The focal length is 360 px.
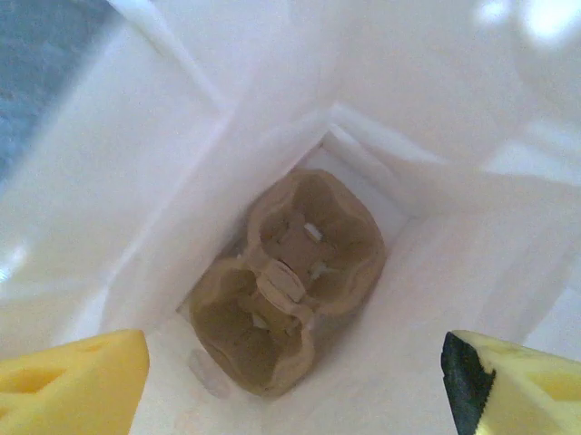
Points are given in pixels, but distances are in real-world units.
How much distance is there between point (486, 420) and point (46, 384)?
8.9 cm

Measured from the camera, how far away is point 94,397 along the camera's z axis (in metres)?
0.07

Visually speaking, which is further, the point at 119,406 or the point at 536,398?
the point at 119,406

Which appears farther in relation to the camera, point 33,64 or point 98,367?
point 33,64

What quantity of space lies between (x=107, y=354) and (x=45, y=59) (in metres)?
0.25

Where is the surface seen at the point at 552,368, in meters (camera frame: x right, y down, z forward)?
(0.052, 0.029, 0.069)

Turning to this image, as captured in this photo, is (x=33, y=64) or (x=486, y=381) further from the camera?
(x=33, y=64)

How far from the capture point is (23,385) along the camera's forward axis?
0.07 metres

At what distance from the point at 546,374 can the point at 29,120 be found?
0.31 metres

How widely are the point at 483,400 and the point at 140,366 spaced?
0.08 m

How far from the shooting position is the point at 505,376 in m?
0.07

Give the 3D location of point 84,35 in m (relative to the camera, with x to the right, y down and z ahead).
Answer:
(-0.139, -0.127, 0.245)

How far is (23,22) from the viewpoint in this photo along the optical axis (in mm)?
231

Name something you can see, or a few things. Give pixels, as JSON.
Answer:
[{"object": "brown cardboard cup carrier", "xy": [290, 273]}]

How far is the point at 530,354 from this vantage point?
75 millimetres

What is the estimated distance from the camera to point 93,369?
74 millimetres

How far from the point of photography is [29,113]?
0.25 meters

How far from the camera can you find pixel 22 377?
72 millimetres
